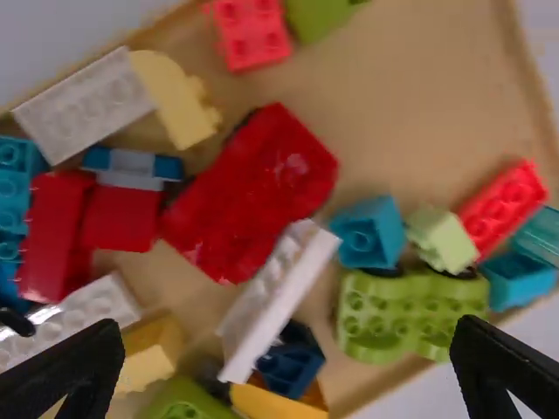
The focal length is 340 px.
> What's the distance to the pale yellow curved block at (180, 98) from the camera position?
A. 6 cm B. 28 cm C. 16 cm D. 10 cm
C
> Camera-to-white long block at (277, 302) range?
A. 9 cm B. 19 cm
B
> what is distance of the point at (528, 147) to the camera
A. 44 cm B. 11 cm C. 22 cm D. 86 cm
C
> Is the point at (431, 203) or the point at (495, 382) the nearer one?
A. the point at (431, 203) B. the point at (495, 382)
B
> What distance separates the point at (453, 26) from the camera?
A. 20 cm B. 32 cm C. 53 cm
A
